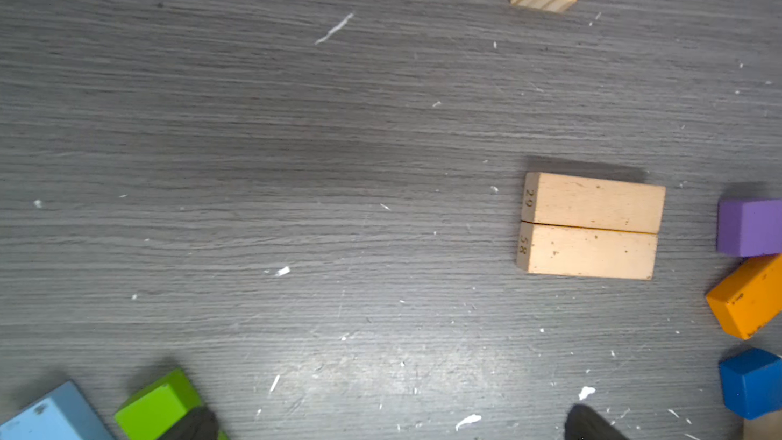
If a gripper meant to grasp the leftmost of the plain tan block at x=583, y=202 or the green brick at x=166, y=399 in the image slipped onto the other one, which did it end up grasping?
The plain tan block
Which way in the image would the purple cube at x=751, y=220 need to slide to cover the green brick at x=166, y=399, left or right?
Left
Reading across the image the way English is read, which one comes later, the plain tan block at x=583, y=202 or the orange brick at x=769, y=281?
The orange brick
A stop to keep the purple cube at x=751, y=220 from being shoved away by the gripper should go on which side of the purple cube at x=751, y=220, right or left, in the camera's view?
Right
